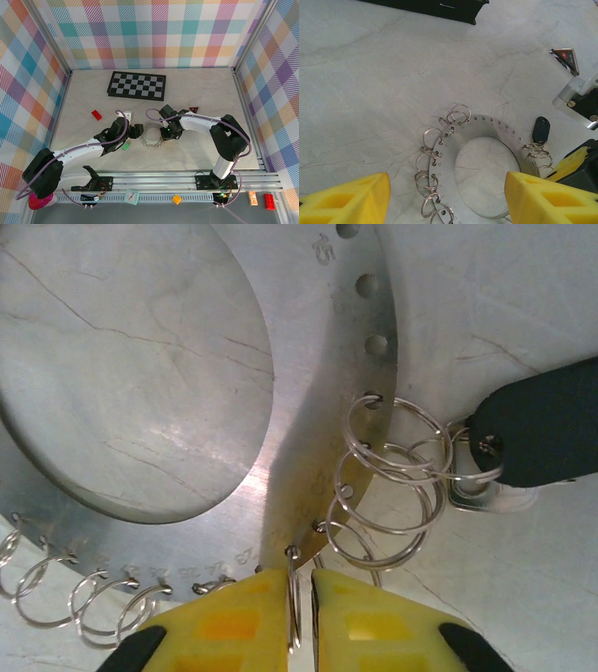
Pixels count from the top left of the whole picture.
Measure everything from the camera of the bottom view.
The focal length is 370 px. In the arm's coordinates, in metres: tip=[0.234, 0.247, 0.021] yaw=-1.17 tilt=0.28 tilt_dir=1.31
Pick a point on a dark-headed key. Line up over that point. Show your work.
Dark-headed key: pixel (547, 428)
Spot straight below the gripper: (306, 568)
Offset right in the picture ≈ 0.050 m
Offset up in the picture ≈ 0.042 m
Picture right, in the arm's axes = (cos(yaw), sin(yaw)) = (cos(-1.17), sin(-1.17)) = (0.390, -0.921)
Picture up, in the arm's axes = (-sin(yaw), cos(yaw)) = (0.921, 0.390)
Move = offset right × picture right + offset up × picture up = 0.050 × (0.390, -0.921) + 0.042 × (0.921, 0.390) = (0.058, -0.030) m
Goal = tip + move = (0.234, 0.247) + (0.058, -0.030) = (0.292, 0.217) m
Distance to move = √(0.058² + (-0.030)²) = 0.065 m
Lined up to begin with (within 0.02 m)? 0.065 ≥ 0.02, so no
